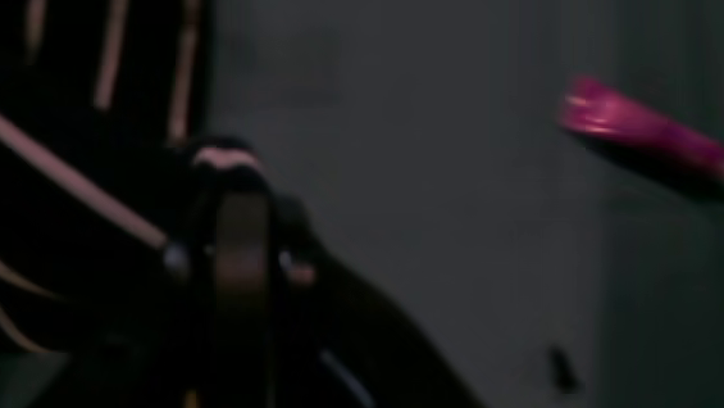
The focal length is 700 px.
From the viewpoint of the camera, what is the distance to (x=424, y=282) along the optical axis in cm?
26.2

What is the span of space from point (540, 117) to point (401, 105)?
0.059 m

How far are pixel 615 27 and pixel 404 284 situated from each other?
148 mm

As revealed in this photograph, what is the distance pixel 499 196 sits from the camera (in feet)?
0.925

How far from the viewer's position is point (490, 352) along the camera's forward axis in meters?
0.265

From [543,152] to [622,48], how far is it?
62mm

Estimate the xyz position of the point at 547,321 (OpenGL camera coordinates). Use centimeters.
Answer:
(6.9, -4.5, -27.6)

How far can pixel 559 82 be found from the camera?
30.4 centimetres

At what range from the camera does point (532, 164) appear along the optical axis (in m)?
0.290

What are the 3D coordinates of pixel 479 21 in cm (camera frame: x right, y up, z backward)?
(4.4, 7.1, -29.7)

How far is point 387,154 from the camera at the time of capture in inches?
10.59

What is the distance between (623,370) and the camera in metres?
0.283

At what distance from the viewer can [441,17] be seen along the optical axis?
0.291 metres

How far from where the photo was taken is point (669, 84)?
1.060 feet

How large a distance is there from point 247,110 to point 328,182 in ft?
0.127

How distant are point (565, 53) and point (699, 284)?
0.108 meters

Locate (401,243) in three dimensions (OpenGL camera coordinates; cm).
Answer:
(1.3, -1.5, -26.3)
